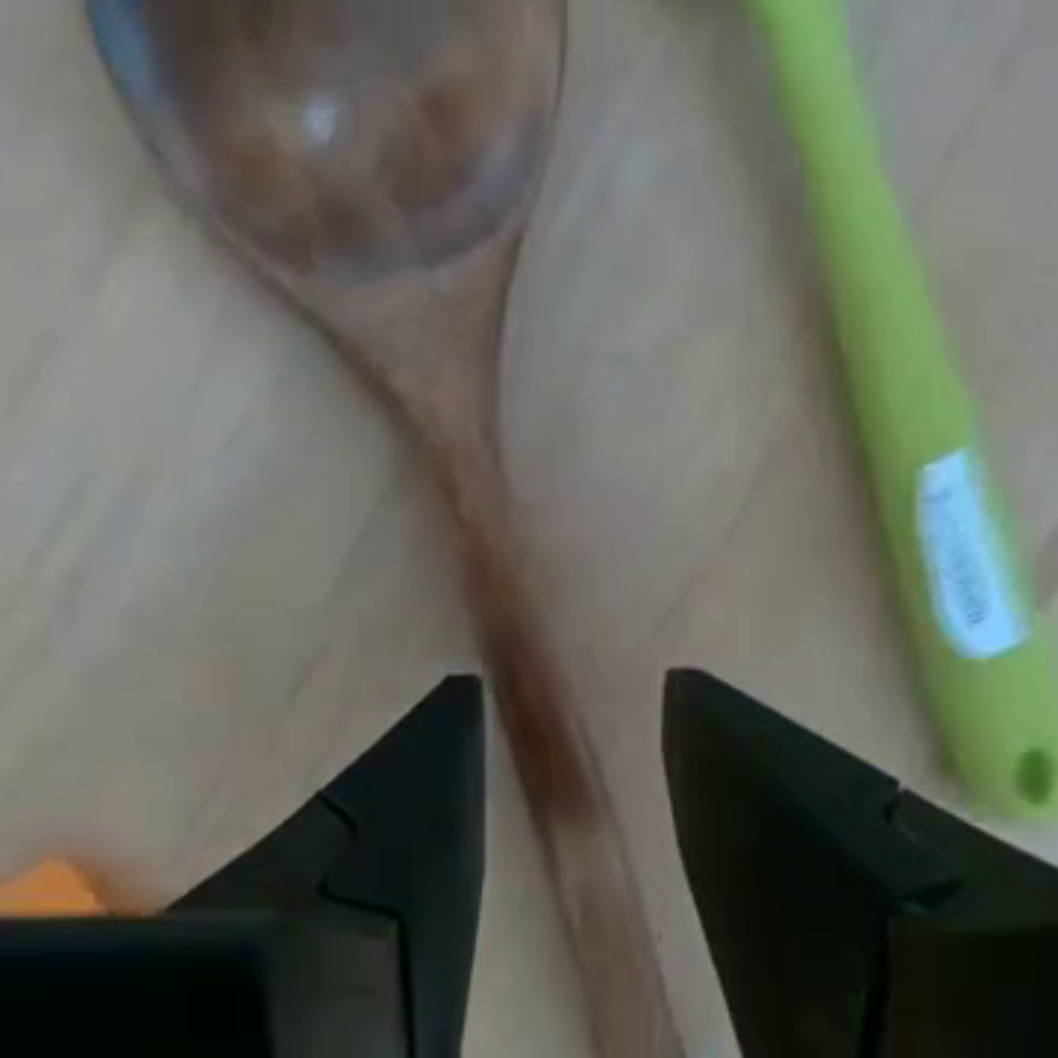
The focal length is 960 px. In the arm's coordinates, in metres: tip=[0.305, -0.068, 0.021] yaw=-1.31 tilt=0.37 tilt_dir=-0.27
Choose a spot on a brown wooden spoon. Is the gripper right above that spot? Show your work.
Brown wooden spoon: at (342, 119)
Spot straight below the gripper: (513, 666)
Offset right in the image: about -0.023 m
Offset up in the image: about 0.071 m
Image right, in the arm's axes = (cos(yaw), sin(yaw)) = (cos(-1.31), sin(-1.31)) = (0.258, -0.966)
Image up, in the arm's axes = (-sin(yaw), cos(yaw)) = (0.966, 0.258)
Move = offset right * image right + offset up * image up = -0.023 * (0.258, -0.966) + 0.071 * (0.966, 0.258) = (0.063, 0.041) m
Goal = tip + move = (0.305, -0.068) + (0.063, 0.041) = (0.368, -0.027) m
Distance to move = sqrt(0.063^2 + 0.041^2) = 0.075 m
Lined up (within 0.02 m)? 0.075 >= 0.02, so no
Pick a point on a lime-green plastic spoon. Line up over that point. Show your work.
Lime-green plastic spoon: at (983, 645)
Spot straight below the gripper: (513, 666)
Offset right in the image: about 0.067 m
Offset up in the image: about 0.003 m
Image right, in the arm's axes = (cos(yaw), sin(yaw)) = (cos(-1.31), sin(-1.31)) = (0.258, -0.966)
Image up, in the arm's axes = (-sin(yaw), cos(yaw)) = (0.966, 0.258)
Move = offset right * image right + offset up * image up = 0.067 * (0.258, -0.966) + 0.003 * (0.966, 0.258) = (0.020, -0.064) m
Goal = tip + move = (0.305, -0.068) + (0.020, -0.064) = (0.325, -0.132) m
Distance to move = sqrt(0.020^2 + (-0.064)^2) = 0.067 m
Lined up to begin with (within 0.02 m)? 0.067 >= 0.02, so no
